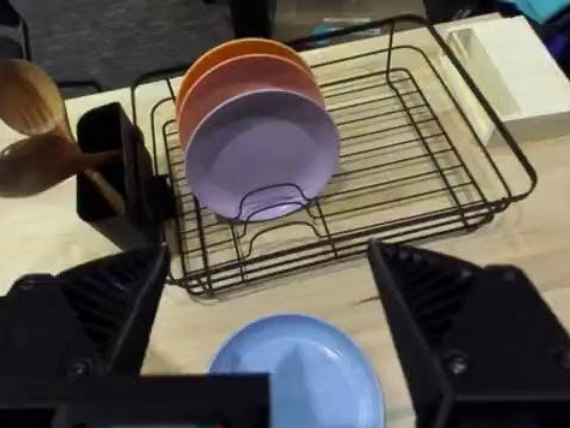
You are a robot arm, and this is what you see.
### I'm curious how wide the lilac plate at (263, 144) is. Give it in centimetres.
17.4

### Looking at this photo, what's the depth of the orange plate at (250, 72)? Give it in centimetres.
48.3

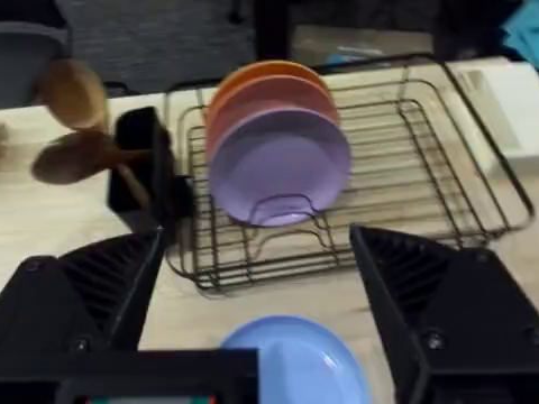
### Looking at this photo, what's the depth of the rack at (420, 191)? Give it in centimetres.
57.5

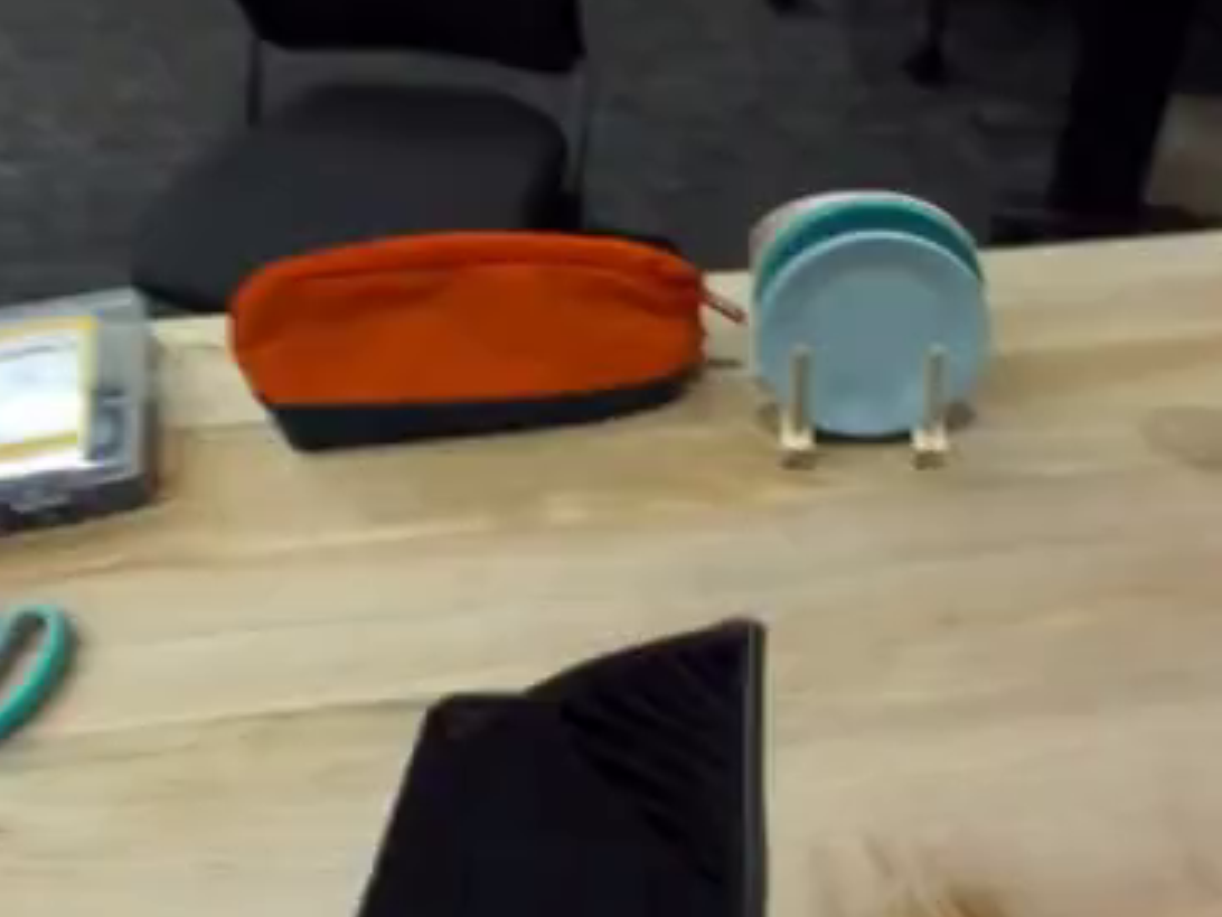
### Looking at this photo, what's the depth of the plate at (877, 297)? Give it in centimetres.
57.9

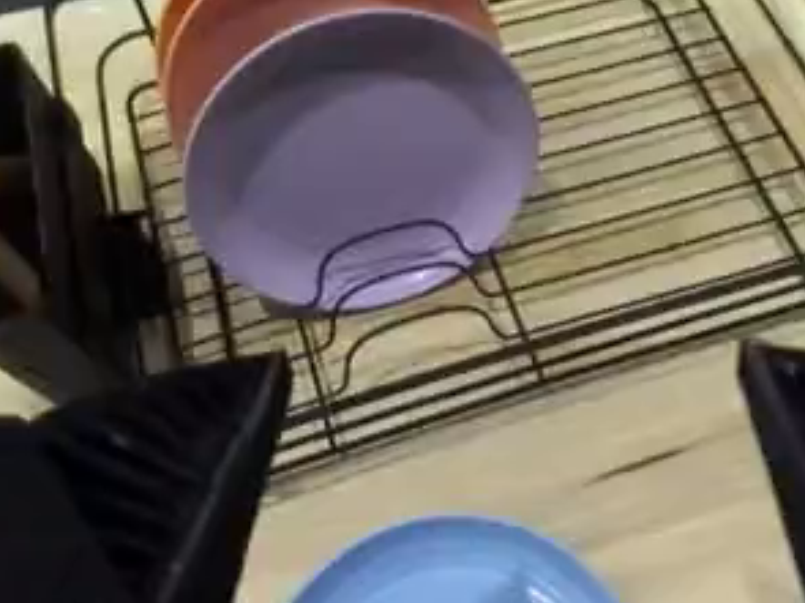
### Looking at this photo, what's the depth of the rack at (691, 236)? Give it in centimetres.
57.5

